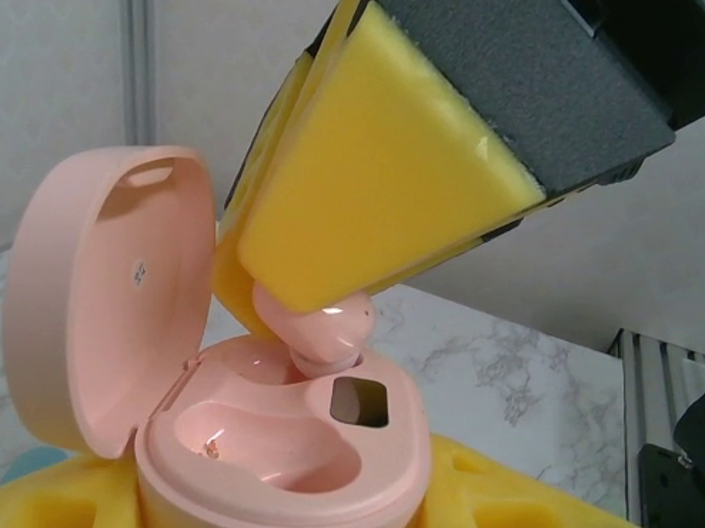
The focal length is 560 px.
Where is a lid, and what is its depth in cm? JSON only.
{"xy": [107, 288], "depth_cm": 7.8}
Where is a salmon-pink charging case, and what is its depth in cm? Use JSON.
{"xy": [257, 505], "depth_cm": 6.1}
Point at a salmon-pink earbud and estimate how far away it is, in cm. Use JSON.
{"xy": [327, 338], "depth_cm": 8.7}
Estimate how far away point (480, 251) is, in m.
0.735
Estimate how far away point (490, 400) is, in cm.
55.6
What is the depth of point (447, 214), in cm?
7.5
